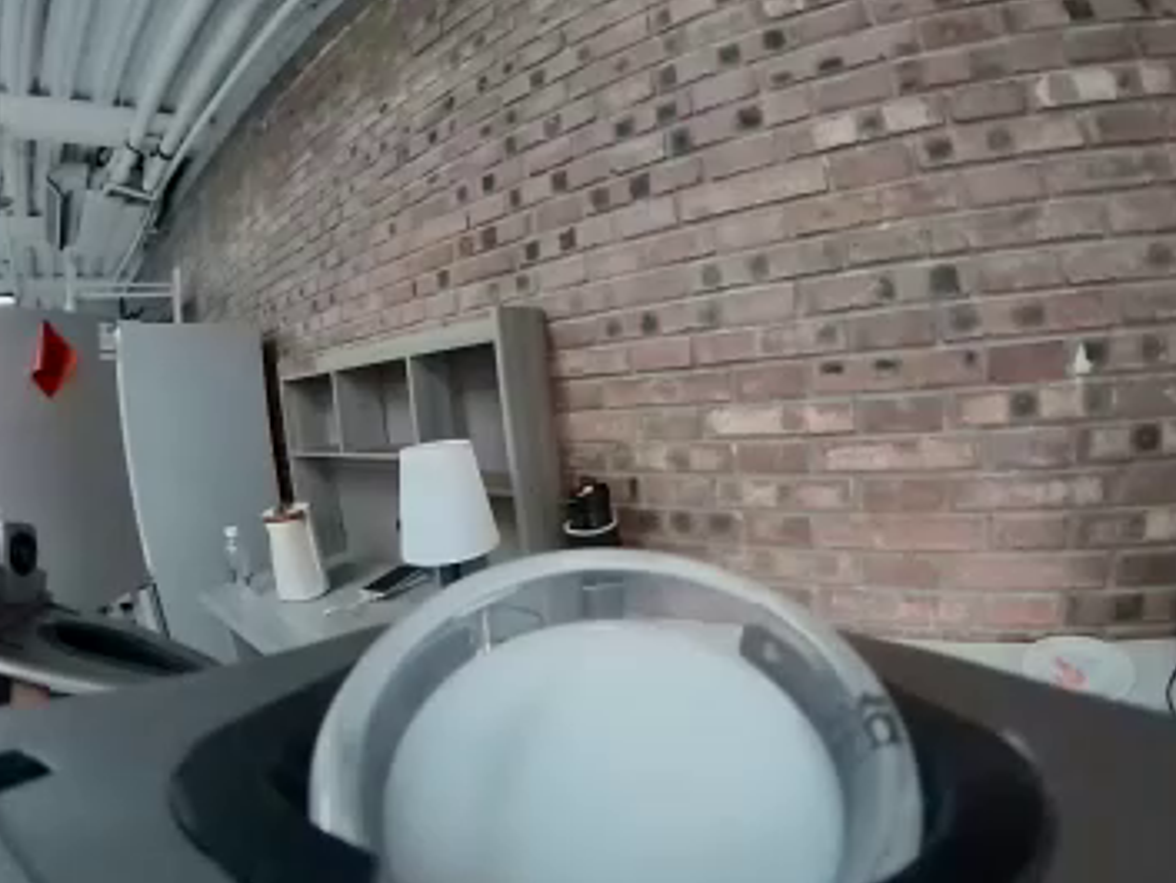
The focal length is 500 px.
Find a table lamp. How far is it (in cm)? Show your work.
Location: (444, 518)
Edges: (401, 513), (491, 513)
Span in the image = 491 - 401 = 90 px
Actual span ≈ 13.9 cm
Depth = focal length · actual span / span in the image = 500 · 13.9 / 90 = 77.2 cm
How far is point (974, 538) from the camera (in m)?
0.59
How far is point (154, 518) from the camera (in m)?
1.25
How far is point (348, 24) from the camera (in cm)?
134.7
